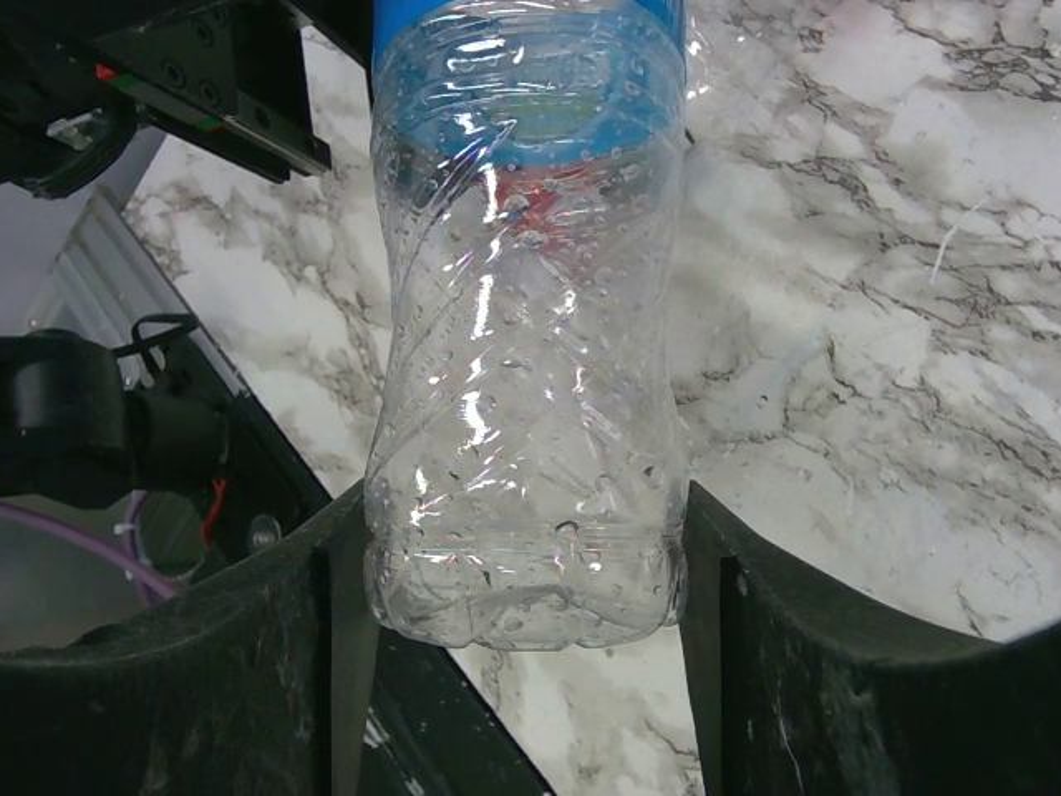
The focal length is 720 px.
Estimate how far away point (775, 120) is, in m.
0.339
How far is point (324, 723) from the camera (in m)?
0.100
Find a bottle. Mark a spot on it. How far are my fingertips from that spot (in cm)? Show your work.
Where the fingertips would meet: pixel (529, 492), depth: about 14.9 cm
Bottle: pixel (524, 465), depth: about 10.8 cm
Forward = object depth - fingertip depth = 10.8 - 14.9 = -4.1 cm
Right of the fingertips: about 0.1 cm
Down from the fingertips: about -0.9 cm
Straight-line distance = sqrt(forward^2 + right^2 + down^2) = sqrt((-4.1)^2 + 0.1^2 + (-0.9)^2) = 4.2 cm
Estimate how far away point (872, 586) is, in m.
0.293
